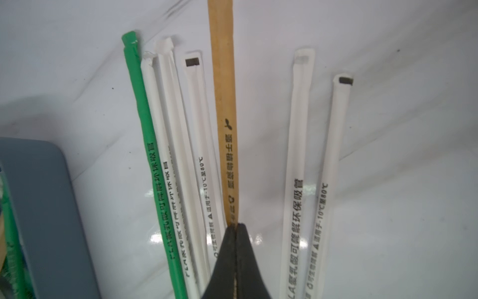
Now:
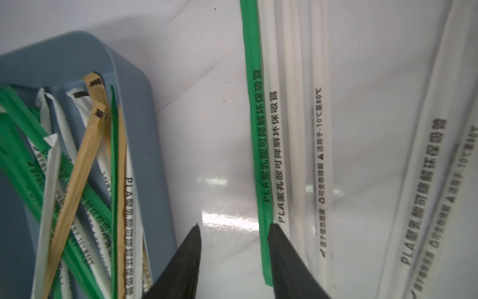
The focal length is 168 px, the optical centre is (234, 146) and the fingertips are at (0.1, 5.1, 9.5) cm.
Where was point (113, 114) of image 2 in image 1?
[6, 202]
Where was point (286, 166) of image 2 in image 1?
[183, 227]
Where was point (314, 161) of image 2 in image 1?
[205, 220]
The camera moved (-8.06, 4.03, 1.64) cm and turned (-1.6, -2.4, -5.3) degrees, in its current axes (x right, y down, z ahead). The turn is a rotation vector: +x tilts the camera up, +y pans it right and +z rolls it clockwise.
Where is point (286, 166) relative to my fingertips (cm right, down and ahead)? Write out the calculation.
Same point in image 1: (183, 227)
Lens distortion: small
With the camera's turn undone = (183, 227) rotated by (1.6, 2.4, 5.3) degrees = (184, 216)
Parallax in x = 184 - 286 = -102 px
Pixels from centre = 184 - 234 = -50 px
Depth = (focal length × move right - pixels from centre × move ahead) / parallax = (168 × (-8.06) - (-50) × 1.64) / (-102) = (-1354.08 - (-82)) / (-102) = -1272.08 / (-102) = 12.5 cm
Right of the camera = (x - centre x) × depth / focal length = (286 - 234) × 12.5 / 168 = 3.9 cm
Down from the camera = (y - centre y) × depth / focal length = (166 - 146) × 12.5 / 168 = 1.5 cm
Offset = (right, down, depth) - fingertips = (3.9, 1.5, 12.5) - (0.1, 5.1, 9.5) = (3.8, -3.6, 3.0) cm
Is that point where the fingertips would close? no
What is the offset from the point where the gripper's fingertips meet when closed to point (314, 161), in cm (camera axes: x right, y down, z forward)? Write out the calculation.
Same point in image 1: (205, 220)
Lens distortion: small
With the camera's turn undone = (205, 220) rotated by (1.6, 2.4, 5.3) degrees = (206, 211)
Parallax in x = 206 - 314 = -108 px
Pixels from centre = 206 - 234 = -28 px
Depth = (focal length × move right - pixels from centre × move ahead) / parallax = (168 × (-8.06) - (-28) × 1.64) / (-108) = (-1354.08 - (-45.92)) / (-108) = -1308.16 / (-108) = 12.1 cm
Right of the camera = (x - centre x) × depth / focal length = (314 - 234) × 12.1 / 168 = 5.8 cm
Down from the camera = (y - centre y) × depth / focal length = (161 - 146) × 12.1 / 168 = 1.1 cm
Offset = (right, down, depth) - fingertips = (5.8, 1.1, 12.1) - (0.1, 5.1, 9.5) = (5.7, -4.0, 2.6) cm
Is that point where the fingertips would close? no
